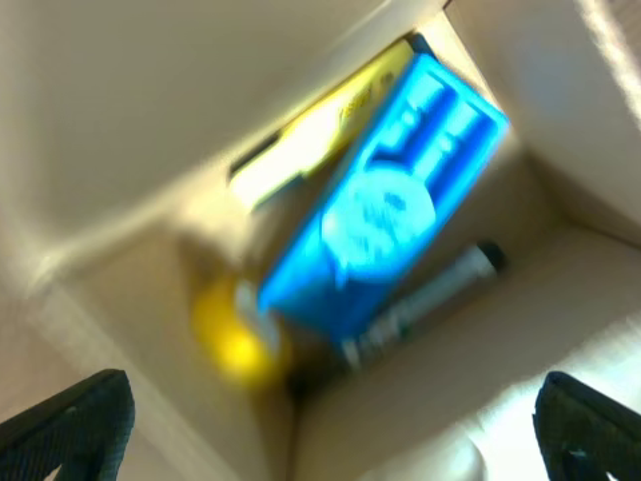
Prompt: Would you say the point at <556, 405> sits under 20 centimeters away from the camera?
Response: yep

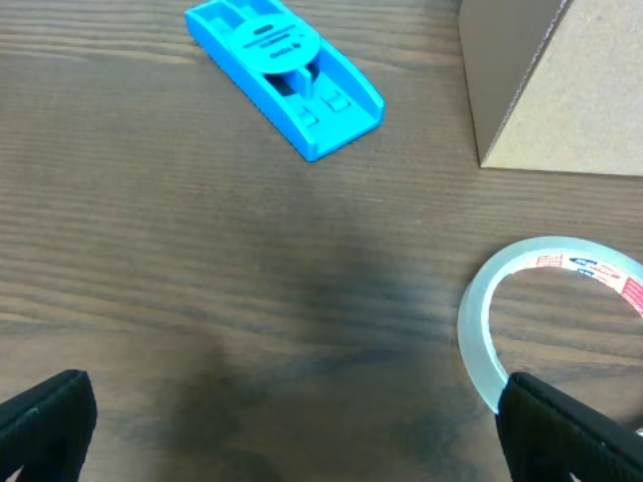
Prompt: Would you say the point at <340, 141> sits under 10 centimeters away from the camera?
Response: nope

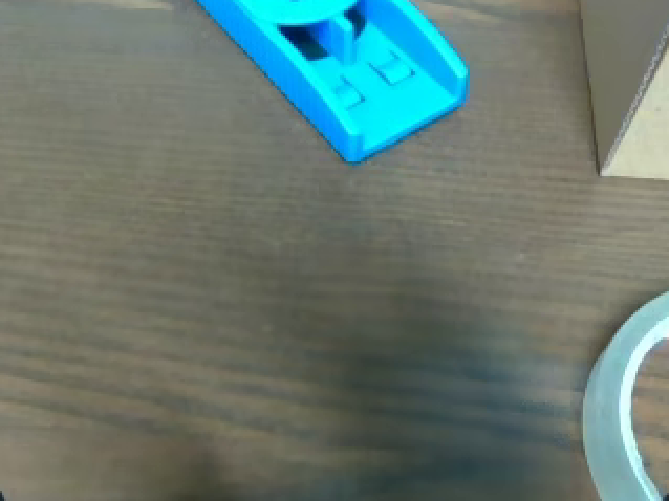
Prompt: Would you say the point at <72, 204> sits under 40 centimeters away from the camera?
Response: yep

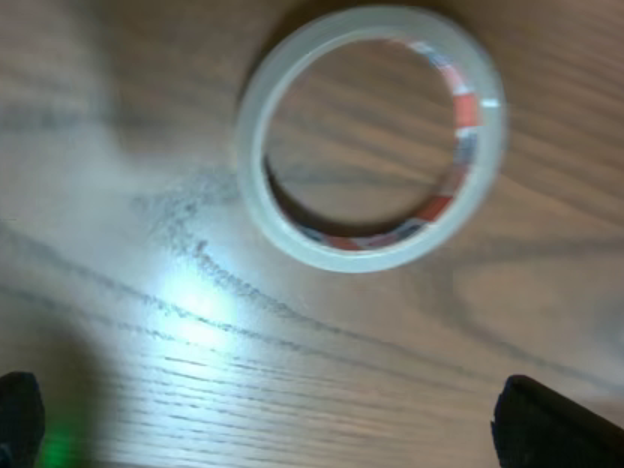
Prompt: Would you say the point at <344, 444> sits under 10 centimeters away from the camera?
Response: nope

